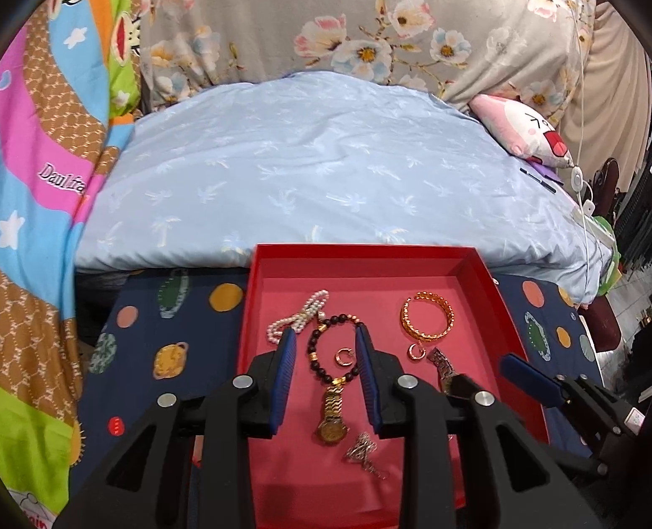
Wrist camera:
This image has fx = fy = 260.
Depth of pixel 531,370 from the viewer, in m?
~0.116m.
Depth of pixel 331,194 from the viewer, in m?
~0.323m.
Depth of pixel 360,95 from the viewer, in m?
~0.712m.
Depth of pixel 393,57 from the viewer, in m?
~0.689m.
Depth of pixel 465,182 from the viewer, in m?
~0.407m.
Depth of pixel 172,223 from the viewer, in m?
~0.265m.
